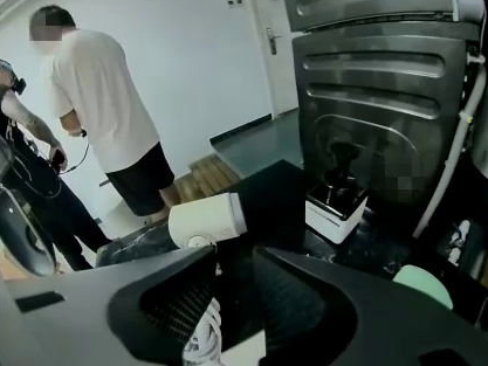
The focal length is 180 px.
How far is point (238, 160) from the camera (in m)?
1.697
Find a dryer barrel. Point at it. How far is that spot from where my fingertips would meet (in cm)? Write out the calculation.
Where the fingertips would meet: at (224, 247), depth ≈ 10.7 cm
Dryer barrel: at (206, 218), depth ≈ 25.7 cm
Ahead = object depth − fingertip depth = 25.7 − 10.7 = 15.0 cm
Right of the fingertips ≈ -3.6 cm
Down from the fingertips ≈ 2.8 cm
Straight-line distance = √(ahead² + right² + down²) = √(15.0² + (-3.6)² + 2.8²) = 15.7 cm
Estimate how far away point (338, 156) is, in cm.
19.1
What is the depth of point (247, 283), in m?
0.226
